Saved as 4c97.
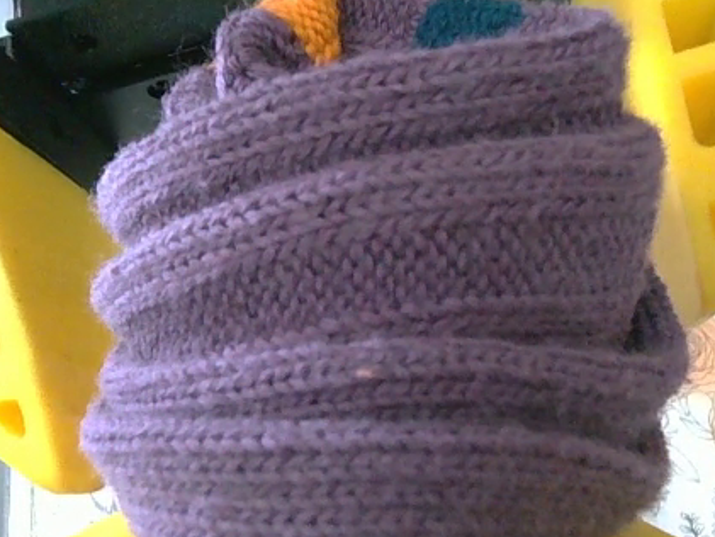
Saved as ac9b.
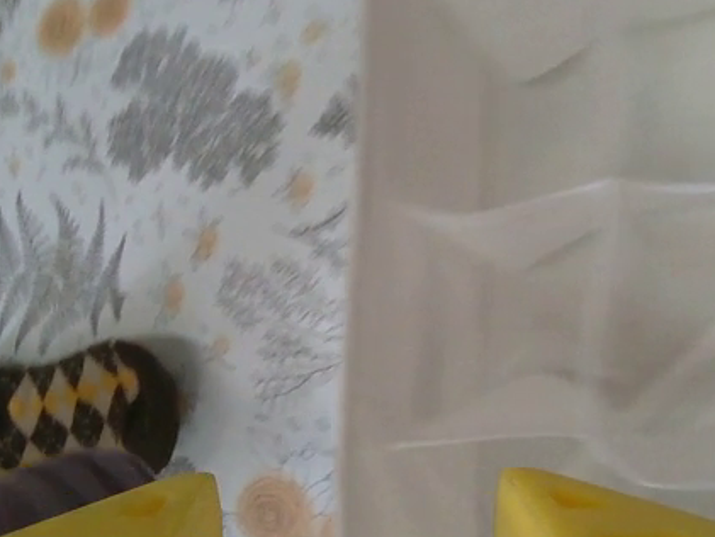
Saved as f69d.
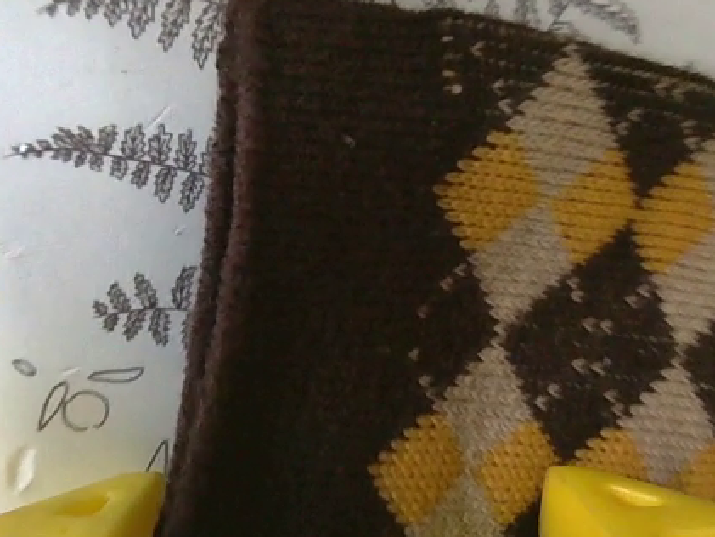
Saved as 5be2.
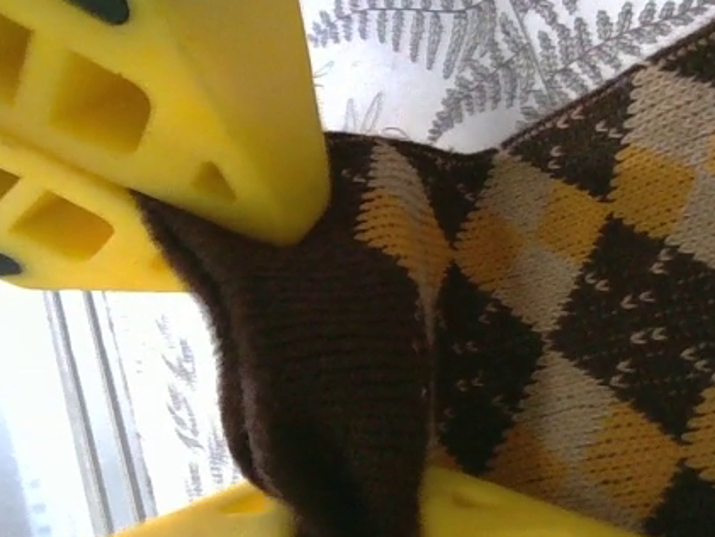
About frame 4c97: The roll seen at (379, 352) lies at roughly 2 inches from the camera.
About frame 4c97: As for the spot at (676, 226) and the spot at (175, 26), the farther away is the spot at (175, 26).
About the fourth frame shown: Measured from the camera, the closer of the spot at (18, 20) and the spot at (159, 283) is the spot at (18, 20).
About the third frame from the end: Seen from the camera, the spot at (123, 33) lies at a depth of 16 inches.
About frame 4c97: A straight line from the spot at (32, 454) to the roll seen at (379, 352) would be 3 inches long.
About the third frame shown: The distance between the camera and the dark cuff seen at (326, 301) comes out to 3 inches.
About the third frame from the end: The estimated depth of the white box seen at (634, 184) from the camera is 11 inches.
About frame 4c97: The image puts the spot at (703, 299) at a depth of 4 inches.
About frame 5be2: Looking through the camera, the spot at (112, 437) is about 10 inches away.
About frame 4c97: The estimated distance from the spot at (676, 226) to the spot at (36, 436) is 4 inches.
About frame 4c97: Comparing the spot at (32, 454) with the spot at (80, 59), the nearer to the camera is the spot at (32, 454).
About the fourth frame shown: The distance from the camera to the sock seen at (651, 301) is 4 inches.
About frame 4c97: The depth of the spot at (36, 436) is 4 inches.
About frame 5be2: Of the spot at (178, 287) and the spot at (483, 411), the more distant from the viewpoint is the spot at (483, 411).
